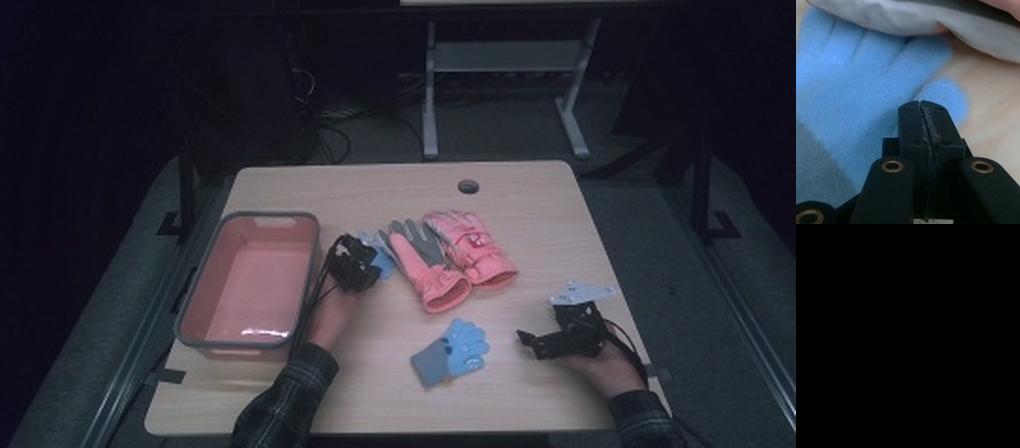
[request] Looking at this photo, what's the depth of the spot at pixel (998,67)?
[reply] 13 cm
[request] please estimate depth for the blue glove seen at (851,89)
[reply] 13 cm
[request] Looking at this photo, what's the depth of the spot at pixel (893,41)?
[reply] 13 cm
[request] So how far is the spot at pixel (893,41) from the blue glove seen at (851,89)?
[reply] 3 cm
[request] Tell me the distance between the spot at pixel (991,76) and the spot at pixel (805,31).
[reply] 10 cm
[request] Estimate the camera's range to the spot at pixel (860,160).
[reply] 11 cm
